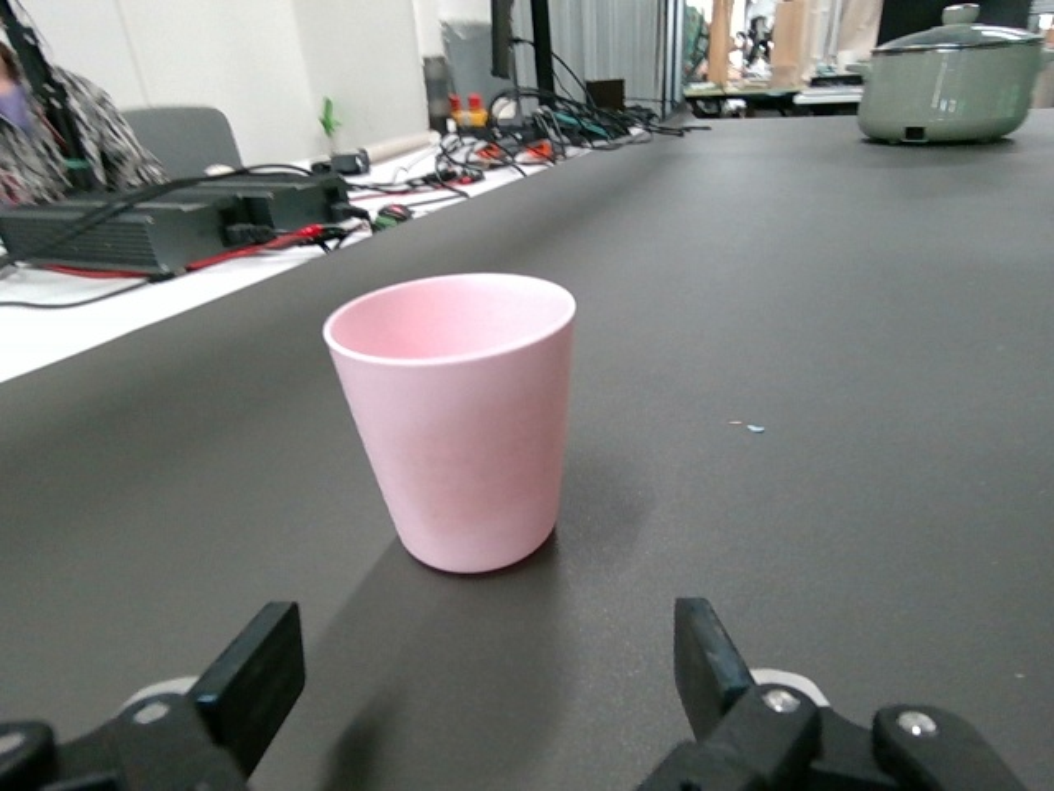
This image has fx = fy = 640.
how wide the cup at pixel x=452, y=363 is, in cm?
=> 6.4 centimetres
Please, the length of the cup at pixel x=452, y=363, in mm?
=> 100 millimetres
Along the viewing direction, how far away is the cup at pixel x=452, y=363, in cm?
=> 16.2 centimetres
